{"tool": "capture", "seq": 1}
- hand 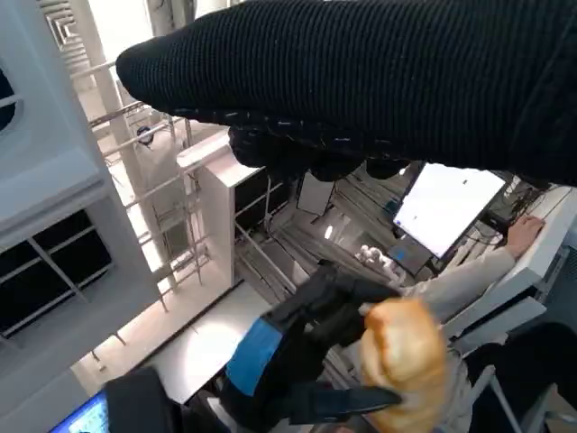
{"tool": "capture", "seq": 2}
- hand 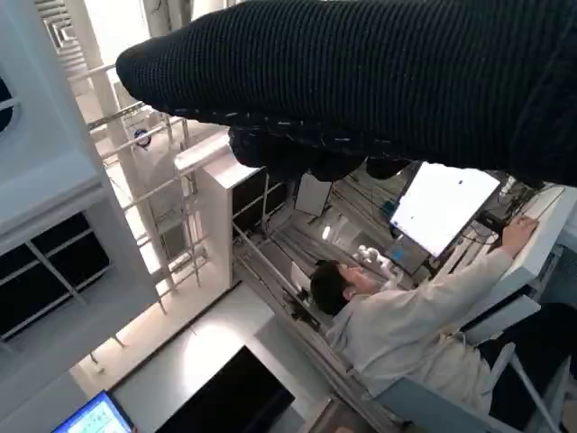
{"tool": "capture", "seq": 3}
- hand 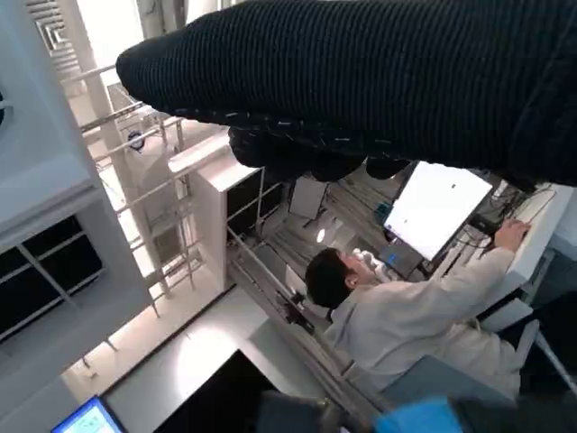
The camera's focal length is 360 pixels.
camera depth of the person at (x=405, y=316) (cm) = 100.1
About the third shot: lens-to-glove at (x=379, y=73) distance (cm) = 6.3
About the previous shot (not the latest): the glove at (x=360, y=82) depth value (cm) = 6.3
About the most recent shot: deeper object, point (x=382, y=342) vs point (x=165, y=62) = point (x=382, y=342)
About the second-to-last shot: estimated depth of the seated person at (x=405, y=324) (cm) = 106.1
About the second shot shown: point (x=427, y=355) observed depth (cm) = 110.8
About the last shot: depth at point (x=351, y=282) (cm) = 118.5
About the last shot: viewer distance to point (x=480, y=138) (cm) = 6.1
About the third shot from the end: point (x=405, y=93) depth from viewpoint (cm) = 7.1
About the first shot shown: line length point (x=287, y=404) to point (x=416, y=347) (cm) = 8.7
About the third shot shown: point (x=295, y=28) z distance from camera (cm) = 6.7
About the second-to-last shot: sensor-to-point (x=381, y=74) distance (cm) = 6.2
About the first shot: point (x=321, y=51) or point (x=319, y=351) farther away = point (x=319, y=351)
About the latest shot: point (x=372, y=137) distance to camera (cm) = 7.0
